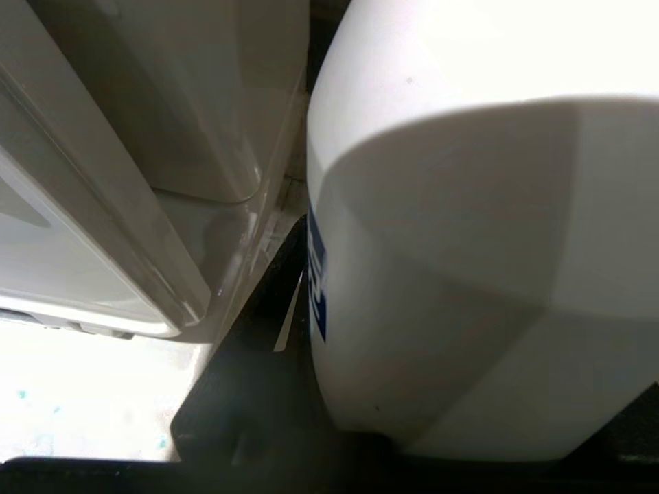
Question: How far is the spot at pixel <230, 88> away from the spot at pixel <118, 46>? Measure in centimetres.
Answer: about 6.8 cm

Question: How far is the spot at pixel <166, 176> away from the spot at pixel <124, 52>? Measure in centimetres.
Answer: about 10.4 cm

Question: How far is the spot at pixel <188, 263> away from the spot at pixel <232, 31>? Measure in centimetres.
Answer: about 11.7 cm

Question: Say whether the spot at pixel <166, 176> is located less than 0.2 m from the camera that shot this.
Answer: no

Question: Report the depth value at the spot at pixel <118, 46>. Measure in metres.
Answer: about 0.168 m

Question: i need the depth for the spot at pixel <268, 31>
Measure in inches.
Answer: about 10.3 in

